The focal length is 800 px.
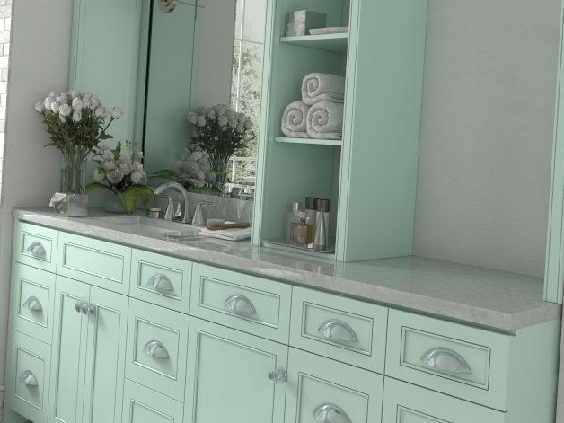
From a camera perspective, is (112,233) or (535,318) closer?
(535,318)

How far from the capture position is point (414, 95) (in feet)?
10.6

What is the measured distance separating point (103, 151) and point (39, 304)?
0.88 metres

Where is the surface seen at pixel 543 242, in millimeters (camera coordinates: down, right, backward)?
(110, 944, -2934)

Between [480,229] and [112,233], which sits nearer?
[480,229]

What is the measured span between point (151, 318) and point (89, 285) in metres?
0.47

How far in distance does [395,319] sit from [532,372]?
415 millimetres

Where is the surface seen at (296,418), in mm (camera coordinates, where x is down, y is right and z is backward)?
(704, 49, -2799)

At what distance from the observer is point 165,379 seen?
3290mm

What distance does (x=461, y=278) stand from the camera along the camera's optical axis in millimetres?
2801

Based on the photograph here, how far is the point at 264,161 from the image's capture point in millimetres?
3274

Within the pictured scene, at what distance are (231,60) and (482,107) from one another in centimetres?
145

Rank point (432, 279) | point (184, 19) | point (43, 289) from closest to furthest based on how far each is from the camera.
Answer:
point (432, 279) → point (43, 289) → point (184, 19)

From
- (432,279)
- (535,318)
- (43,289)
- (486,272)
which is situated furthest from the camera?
(43,289)

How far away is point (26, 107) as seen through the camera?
4.13m

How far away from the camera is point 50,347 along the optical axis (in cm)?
390

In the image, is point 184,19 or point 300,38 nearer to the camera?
point 300,38

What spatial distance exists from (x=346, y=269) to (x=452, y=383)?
599 millimetres

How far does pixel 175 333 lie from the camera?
325cm

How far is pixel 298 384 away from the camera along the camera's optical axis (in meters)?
2.79

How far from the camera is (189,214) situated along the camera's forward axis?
402cm

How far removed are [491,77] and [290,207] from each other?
0.98 m

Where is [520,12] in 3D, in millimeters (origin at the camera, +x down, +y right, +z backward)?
(-745, 891, -2960)
